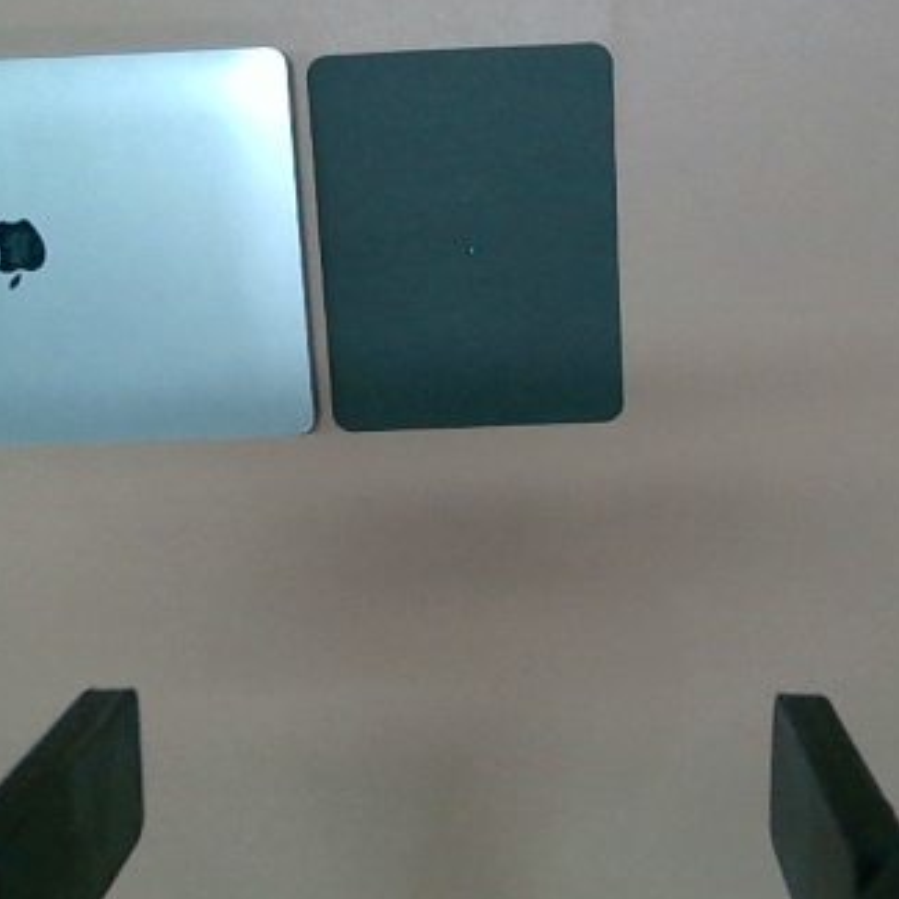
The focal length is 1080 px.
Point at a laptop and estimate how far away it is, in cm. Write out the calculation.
Pixel: (34, 247)
Edges: (11, 61), (28, 440)
Size in the image = √((28 - 11)² + (440 - 61)²) = 379 px
Physical size ≈ 21.0 cm
Distance = focal length × physical size / size in the image = 1080 × 21.0 / 379 = 59.8 cm
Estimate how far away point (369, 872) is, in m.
0.657
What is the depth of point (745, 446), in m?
0.607
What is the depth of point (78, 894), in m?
0.130
